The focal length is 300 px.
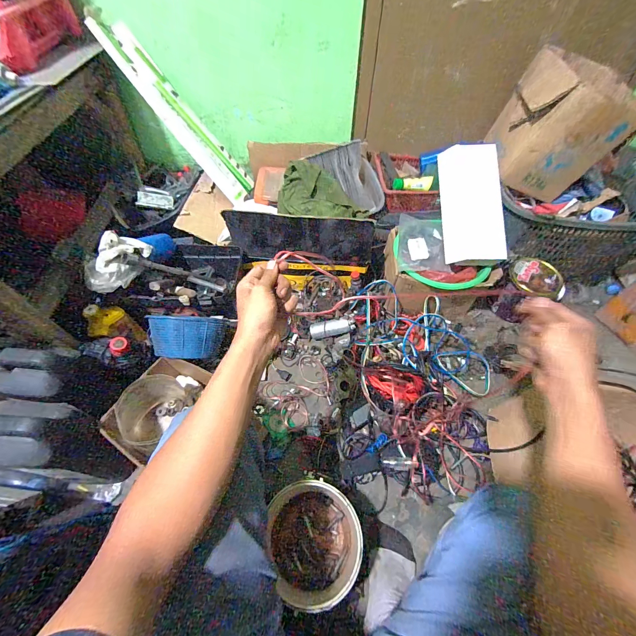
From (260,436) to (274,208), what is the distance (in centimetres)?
67.3

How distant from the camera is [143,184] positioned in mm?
930

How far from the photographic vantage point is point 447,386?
0.837m

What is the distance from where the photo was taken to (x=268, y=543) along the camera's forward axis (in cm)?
65.0

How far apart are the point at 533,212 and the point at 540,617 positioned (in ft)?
2.777

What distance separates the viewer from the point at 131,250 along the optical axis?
72.8 cm

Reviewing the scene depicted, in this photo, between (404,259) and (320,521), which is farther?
(404,259)

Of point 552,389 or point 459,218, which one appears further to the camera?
point 459,218

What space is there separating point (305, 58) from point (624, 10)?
2.607ft

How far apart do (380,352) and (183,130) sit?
0.859 meters

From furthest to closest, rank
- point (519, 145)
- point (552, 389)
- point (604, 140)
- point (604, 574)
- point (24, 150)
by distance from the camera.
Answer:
point (519, 145) → point (604, 140) → point (24, 150) → point (552, 389) → point (604, 574)

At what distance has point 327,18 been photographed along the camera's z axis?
0.741 meters

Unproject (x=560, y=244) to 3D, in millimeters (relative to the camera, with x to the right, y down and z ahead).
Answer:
(708, -215, 869)

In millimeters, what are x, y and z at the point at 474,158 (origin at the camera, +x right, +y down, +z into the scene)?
(423, -433, 806)

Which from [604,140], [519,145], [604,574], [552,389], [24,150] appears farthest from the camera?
[519,145]

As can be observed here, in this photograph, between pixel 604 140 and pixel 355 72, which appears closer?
pixel 604 140

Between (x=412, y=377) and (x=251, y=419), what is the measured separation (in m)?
0.435

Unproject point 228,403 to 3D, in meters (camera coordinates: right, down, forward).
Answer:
(-0.107, 0.102, 0.355)

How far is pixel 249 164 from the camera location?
3.383 feet

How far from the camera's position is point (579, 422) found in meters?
0.312

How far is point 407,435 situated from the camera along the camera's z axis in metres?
0.729

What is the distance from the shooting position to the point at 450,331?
3.017 ft

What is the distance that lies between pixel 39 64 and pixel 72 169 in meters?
0.205
